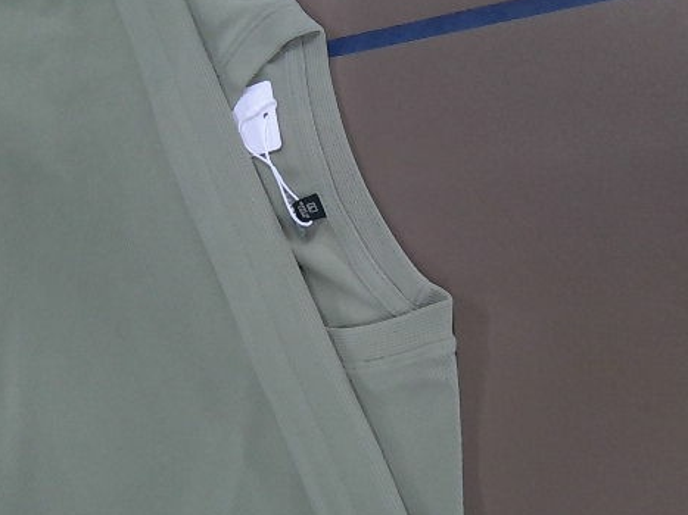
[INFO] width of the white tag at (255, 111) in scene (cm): 2
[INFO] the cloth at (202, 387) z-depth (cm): 38
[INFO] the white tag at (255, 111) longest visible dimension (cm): 4
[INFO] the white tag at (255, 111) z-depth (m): 0.38
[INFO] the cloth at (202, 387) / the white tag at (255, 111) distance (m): 0.16
